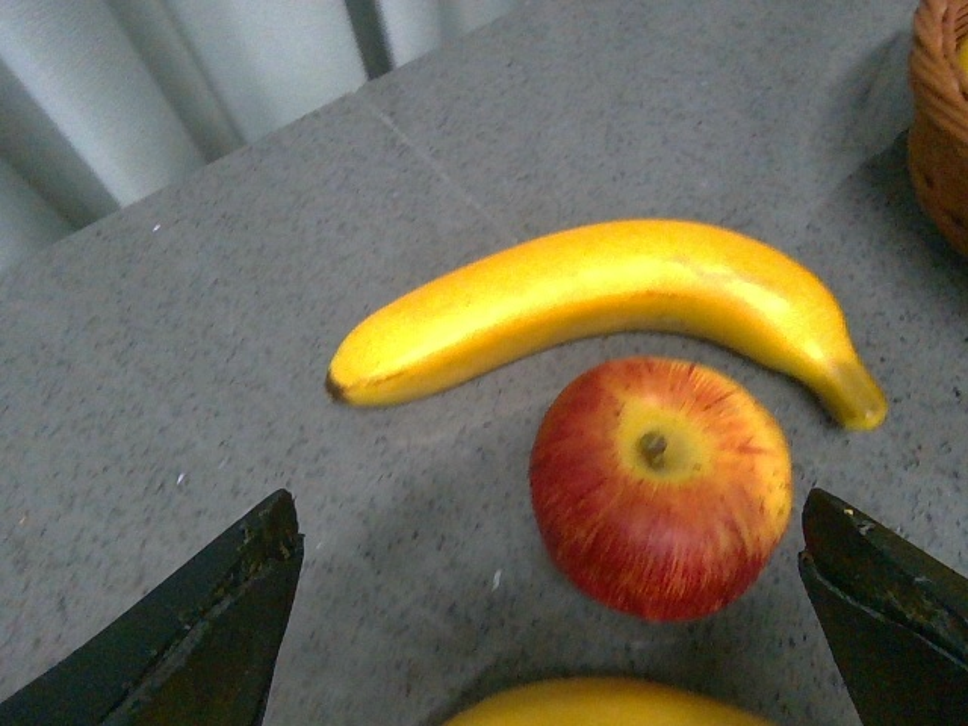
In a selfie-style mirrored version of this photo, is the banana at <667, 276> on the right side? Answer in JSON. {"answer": "no"}
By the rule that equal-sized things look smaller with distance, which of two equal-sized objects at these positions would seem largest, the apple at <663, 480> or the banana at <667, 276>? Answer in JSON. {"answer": "the apple"}
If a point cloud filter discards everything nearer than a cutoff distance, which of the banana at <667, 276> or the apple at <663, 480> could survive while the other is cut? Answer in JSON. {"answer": "the banana"}
